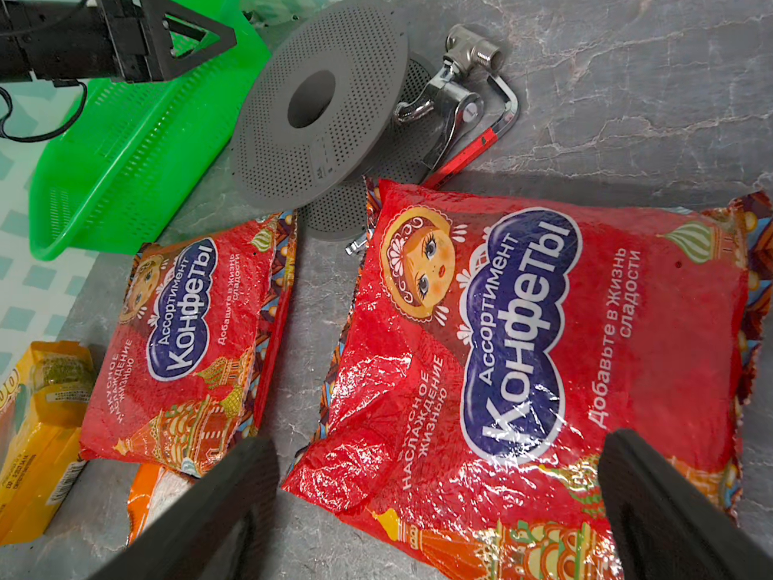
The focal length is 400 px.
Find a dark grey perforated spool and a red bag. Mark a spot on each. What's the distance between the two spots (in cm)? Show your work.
Dark grey perforated spool: pixel (287, 157), depth: about 33.3 cm
Red bag: pixel (542, 326), depth: about 19.1 cm
Offset across the image: about 20.6 cm
Depth offset = 33.3 - 19.1 = 14.2 cm
Total distance = sqrt(offset across the image^2 + depth offset^2) = sqrt(20.6^2 + 14.2^2) = 25.0 cm
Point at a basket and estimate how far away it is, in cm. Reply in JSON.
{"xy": [118, 174], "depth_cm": 44.3}
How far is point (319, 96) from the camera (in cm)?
36.8
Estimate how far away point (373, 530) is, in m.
0.227
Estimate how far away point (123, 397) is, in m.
0.349
